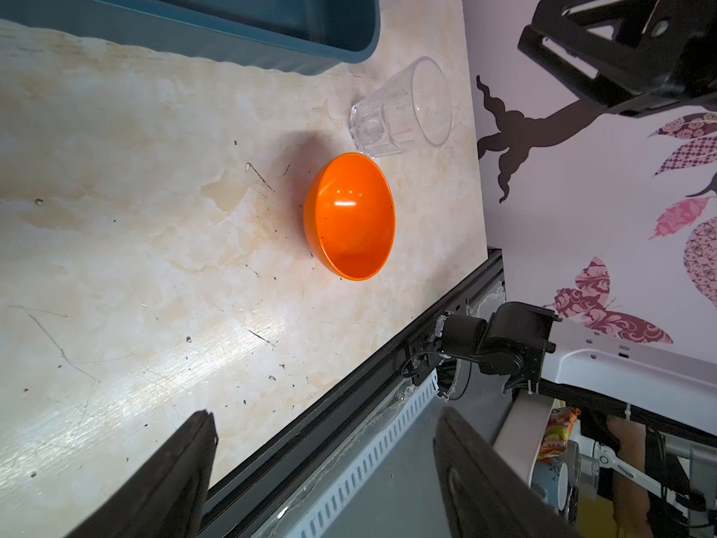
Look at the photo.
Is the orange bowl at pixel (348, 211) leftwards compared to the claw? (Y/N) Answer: N.
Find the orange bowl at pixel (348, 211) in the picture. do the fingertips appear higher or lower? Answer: Lower.
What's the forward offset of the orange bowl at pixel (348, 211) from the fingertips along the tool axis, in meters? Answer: 0.252
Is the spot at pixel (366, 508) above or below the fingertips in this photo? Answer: Below.
